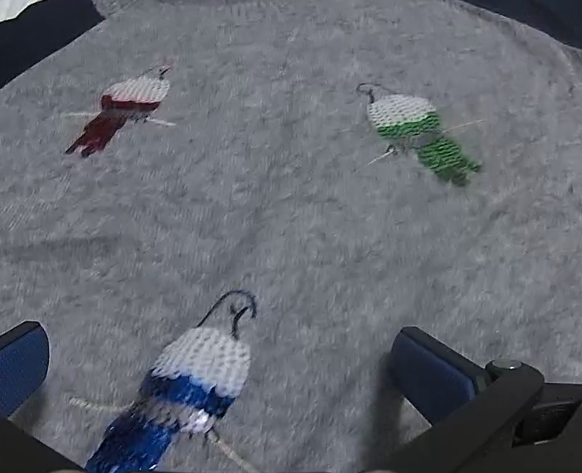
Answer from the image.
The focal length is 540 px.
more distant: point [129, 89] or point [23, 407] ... point [129, 89]
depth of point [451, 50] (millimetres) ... 278
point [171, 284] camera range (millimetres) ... 190
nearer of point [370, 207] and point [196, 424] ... point [196, 424]
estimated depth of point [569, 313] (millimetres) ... 174
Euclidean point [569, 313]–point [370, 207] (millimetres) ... 87
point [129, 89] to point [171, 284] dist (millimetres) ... 130
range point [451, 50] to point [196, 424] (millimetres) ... 234
